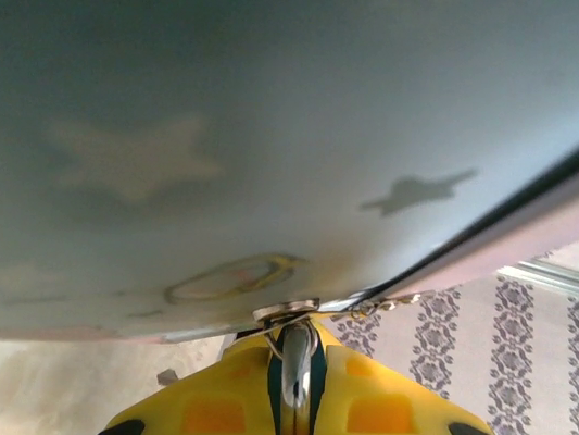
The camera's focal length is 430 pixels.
Query: Tell me which of pixel 554,418 and pixel 433,429 sits nearer to the lens.
Result: pixel 433,429
Query: pixel 578,405 vs pixel 61,411, which is further away
Result: pixel 578,405
Query: Need to know if pixel 501,384 is further from the camera than pixel 395,401. Return a boolean.
Result: true
